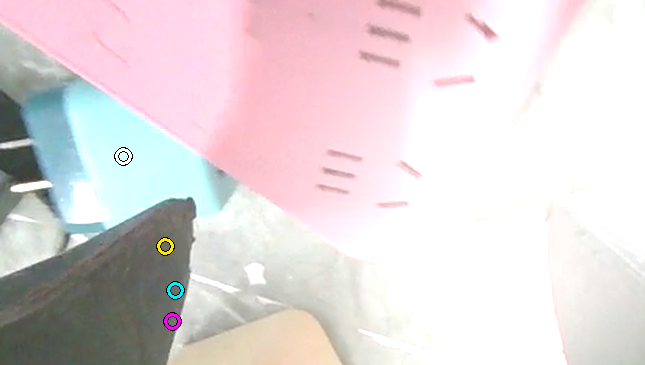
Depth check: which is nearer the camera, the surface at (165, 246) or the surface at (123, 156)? surface at (165, 246)
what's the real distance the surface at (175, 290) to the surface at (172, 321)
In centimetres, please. 0.6
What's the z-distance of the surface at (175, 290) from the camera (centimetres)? 14.6
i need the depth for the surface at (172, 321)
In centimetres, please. 14.4
